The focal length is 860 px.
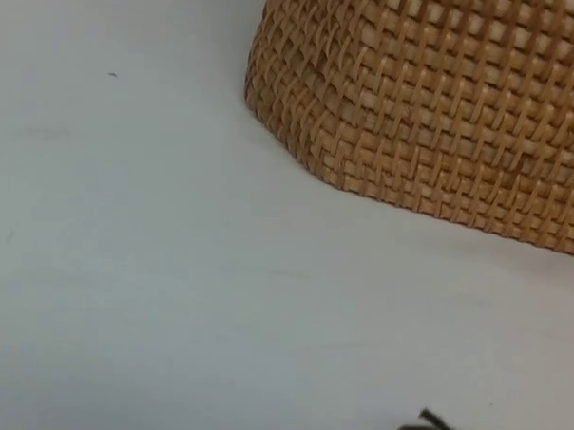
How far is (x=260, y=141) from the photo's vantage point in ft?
1.18

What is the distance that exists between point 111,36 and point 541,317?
8.66 inches

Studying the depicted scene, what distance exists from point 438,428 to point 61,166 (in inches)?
6.39

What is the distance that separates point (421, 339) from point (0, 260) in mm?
144

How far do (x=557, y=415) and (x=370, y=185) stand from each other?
0.343 feet

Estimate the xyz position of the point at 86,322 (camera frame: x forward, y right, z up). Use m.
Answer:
(0.263, -0.063, -0.034)

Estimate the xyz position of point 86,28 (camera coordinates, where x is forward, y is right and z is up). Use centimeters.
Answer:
(39.0, -9.1, 8.5)

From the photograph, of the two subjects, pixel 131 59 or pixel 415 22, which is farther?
pixel 131 59

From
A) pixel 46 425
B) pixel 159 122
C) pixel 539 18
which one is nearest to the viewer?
pixel 46 425

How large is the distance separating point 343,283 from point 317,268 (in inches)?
0.42

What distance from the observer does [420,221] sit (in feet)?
1.13

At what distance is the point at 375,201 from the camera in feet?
1.13

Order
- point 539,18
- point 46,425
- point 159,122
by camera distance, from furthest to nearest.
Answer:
point 159,122 > point 539,18 > point 46,425

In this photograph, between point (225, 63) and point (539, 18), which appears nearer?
point (539, 18)

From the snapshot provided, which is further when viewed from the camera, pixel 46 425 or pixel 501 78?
pixel 501 78

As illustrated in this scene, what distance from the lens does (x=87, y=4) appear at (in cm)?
40.8

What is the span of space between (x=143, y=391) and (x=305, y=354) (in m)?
0.06

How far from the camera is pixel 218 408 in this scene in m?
0.25

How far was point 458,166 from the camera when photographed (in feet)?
1.05

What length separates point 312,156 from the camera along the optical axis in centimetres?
33.2

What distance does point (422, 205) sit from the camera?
0.33 metres

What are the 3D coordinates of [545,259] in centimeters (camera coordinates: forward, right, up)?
(34.6, 9.9, -1.8)

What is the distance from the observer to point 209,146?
347 millimetres
